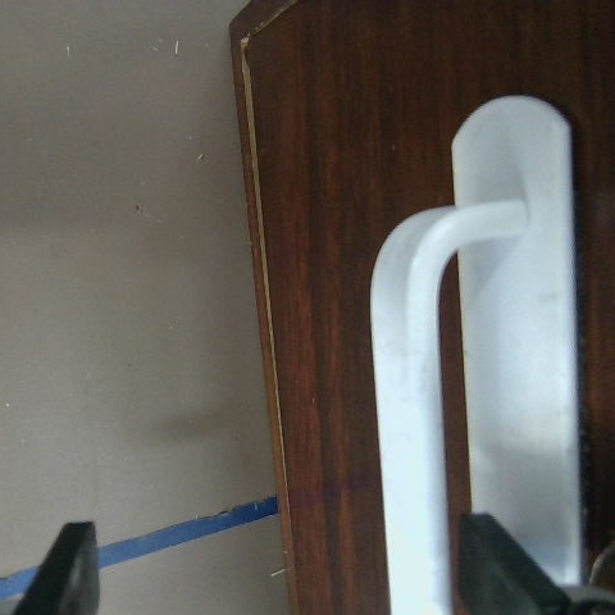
Lining up with the handle at 508,227 — what's the left/right and up/down move for the gripper (meters)? Number only. Use signs: + is left and down. [-0.043, -0.079]
